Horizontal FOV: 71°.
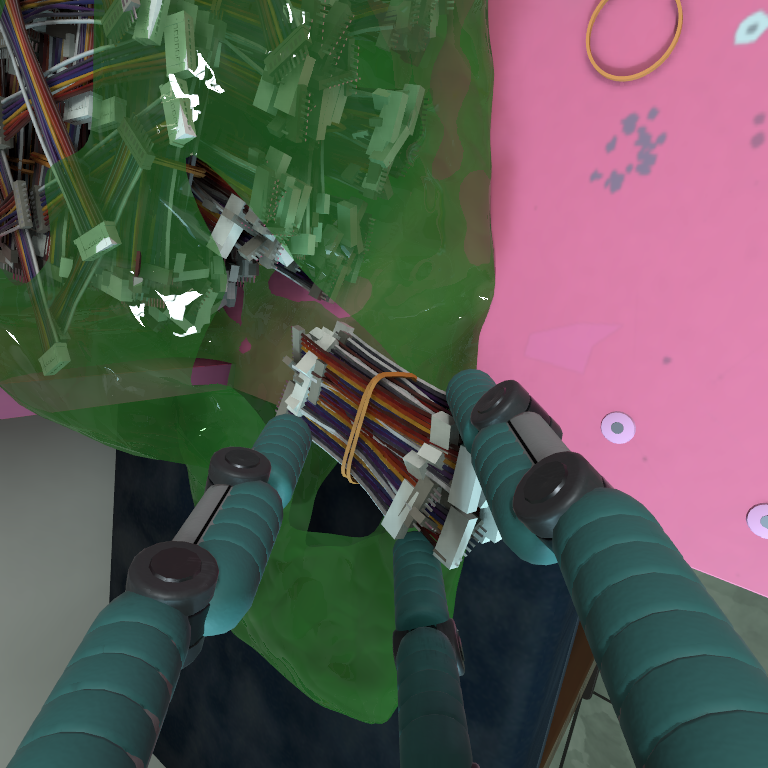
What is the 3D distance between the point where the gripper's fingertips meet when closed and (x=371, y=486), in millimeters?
27

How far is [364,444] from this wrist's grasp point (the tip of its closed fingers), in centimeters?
3.1

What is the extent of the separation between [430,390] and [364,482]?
0.04 m

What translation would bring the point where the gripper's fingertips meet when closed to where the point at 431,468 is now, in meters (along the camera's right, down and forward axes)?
(0.013, -0.003, 0.003)

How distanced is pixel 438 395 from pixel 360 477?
41mm

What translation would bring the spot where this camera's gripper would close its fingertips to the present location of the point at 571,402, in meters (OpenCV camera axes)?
(0.072, -0.022, 0.046)

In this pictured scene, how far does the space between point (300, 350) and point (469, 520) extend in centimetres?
10.1

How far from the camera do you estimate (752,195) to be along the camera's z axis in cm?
17.1

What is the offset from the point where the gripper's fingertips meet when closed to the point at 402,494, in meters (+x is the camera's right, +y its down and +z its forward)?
(0.004, 0.007, 0.011)

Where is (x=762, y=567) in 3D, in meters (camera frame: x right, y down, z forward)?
(0.128, 0.062, 0.180)

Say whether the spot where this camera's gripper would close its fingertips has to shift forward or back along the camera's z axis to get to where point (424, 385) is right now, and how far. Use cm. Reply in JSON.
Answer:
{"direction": "forward", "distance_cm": 3.3}

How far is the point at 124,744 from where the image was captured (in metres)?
0.07

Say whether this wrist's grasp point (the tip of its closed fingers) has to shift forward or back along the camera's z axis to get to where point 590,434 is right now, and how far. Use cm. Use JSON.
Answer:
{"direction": "forward", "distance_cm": 4.3}

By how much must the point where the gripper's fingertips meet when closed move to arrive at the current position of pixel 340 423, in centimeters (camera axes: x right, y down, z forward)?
(-1.9, -1.5, 3.8)

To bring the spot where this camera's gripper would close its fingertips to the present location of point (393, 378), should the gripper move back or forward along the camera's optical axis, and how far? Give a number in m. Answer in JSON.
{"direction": "forward", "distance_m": 0.028}

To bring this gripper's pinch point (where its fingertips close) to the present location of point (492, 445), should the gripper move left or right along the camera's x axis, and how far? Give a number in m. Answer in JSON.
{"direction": "right", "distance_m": 0.021}

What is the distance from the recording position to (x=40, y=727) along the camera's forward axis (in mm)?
66

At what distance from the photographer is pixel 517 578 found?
233 mm

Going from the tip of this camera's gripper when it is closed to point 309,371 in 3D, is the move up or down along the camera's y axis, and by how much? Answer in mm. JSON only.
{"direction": "up", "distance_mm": 35}

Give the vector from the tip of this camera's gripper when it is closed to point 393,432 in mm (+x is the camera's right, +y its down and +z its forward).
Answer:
(1, -13, 16)
